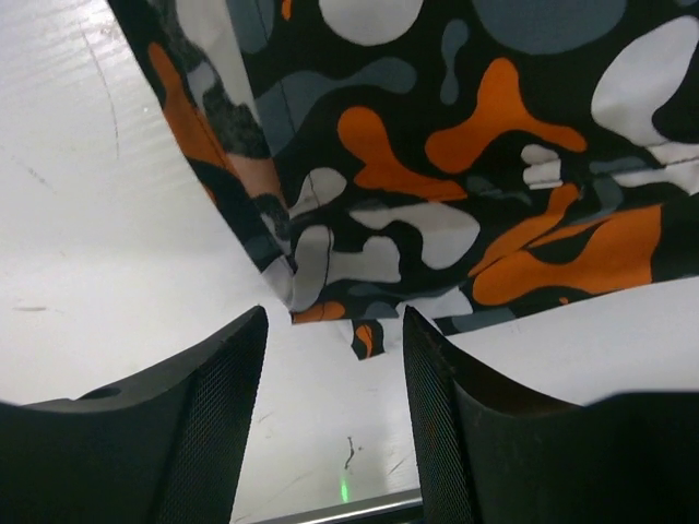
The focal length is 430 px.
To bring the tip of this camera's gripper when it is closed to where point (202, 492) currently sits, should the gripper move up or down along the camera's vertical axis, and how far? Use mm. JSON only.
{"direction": "down", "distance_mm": 29}

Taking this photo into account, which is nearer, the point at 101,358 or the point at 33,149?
the point at 33,149

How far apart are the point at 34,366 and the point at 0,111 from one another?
0.413 ft

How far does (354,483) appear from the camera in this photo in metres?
0.299

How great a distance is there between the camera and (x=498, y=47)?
0.412ft

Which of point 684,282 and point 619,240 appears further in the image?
point 684,282

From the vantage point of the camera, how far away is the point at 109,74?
0.418 feet

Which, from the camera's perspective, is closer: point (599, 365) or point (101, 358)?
point (101, 358)

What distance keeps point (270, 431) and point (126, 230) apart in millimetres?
147

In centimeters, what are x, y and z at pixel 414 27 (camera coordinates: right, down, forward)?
(1.8, -6.8, 12.1)

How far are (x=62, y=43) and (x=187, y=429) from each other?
4.59 inches

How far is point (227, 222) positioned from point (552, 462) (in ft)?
0.451

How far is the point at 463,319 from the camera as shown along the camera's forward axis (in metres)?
0.192

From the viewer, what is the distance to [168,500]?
73mm

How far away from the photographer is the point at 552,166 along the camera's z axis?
0.492 ft

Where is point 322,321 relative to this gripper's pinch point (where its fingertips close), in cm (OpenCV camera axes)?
(-0.6, 0.8, 3.9)

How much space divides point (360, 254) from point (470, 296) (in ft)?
0.172

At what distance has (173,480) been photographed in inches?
2.80

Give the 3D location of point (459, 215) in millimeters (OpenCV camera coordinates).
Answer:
(41, -19, 159)

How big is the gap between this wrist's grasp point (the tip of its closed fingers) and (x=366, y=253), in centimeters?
3.0

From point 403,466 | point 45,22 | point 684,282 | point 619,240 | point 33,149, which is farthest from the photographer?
point 403,466

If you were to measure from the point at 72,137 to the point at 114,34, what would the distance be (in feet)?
0.122

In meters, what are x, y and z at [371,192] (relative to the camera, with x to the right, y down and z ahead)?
(0.008, -0.026, 0.153)

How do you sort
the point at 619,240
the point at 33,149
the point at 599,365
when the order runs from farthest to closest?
the point at 599,365 → the point at 619,240 → the point at 33,149

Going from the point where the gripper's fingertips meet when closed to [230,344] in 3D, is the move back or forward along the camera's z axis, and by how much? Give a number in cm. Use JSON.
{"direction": "back", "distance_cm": 4.4}

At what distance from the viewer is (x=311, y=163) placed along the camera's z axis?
0.474 ft

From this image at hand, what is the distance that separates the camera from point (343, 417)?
9.75 inches
